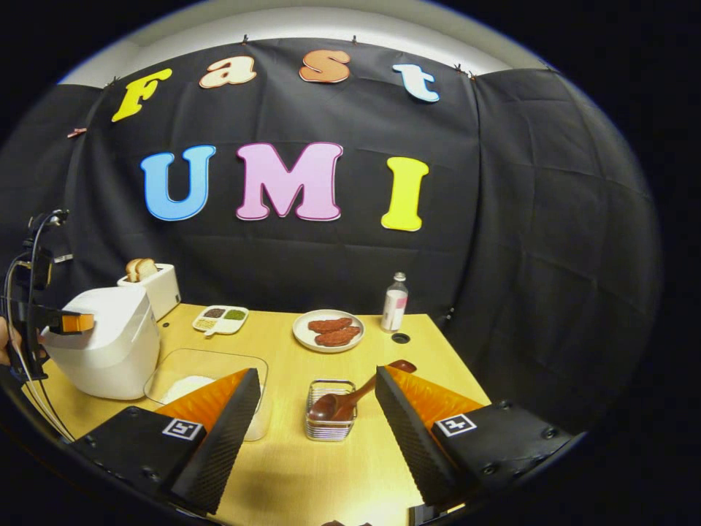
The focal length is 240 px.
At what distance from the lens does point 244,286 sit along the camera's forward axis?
31.36 inches

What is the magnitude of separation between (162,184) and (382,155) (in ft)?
2.756

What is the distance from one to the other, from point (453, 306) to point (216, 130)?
1304mm

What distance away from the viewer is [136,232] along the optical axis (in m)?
0.646

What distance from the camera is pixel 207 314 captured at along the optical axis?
63.8 cm

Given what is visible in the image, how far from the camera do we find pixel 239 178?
690mm

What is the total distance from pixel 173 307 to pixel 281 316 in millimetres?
409

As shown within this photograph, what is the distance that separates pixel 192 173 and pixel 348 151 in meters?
0.571

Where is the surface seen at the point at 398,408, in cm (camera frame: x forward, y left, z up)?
(9.4, -2.7, -8.1)

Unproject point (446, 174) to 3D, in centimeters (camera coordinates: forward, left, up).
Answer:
(87.3, -41.9, 41.8)

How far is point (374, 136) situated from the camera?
2.514 feet

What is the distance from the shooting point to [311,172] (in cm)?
73.9

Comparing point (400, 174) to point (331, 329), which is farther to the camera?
point (400, 174)

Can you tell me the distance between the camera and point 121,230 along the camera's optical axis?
0.616 m

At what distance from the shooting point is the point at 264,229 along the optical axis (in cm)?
75.9

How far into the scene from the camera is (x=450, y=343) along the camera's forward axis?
998 mm

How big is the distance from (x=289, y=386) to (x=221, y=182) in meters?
0.742

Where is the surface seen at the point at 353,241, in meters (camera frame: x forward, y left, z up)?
(0.833, -0.010, 0.087)

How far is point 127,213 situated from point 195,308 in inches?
22.11

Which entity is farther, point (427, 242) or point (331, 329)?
point (427, 242)
